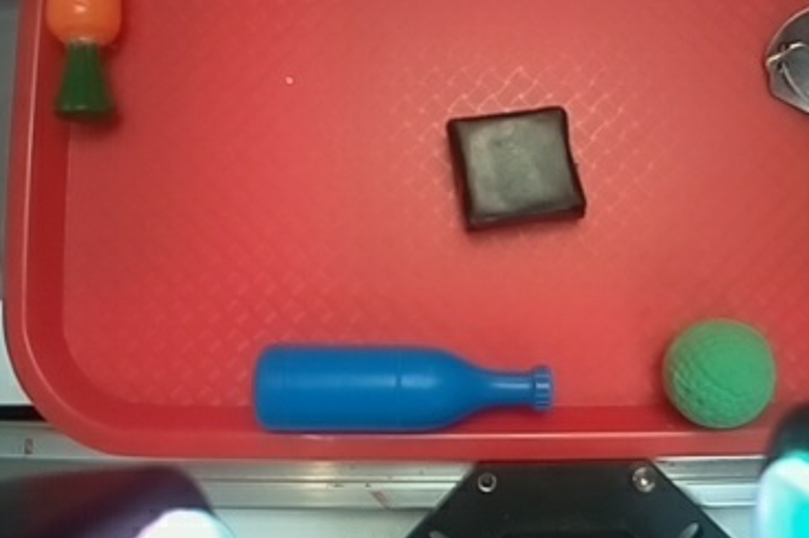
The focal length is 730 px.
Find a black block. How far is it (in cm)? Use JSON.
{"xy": [514, 166], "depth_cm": 28.4}
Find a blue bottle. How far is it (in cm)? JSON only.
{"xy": [397, 389], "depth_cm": 26.5}
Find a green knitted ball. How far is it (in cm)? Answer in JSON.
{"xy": [719, 371], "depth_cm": 26.9}
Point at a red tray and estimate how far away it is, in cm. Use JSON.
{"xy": [29, 157], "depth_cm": 27.7}
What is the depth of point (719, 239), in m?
0.297
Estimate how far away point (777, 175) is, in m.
0.299
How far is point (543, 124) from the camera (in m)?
0.286
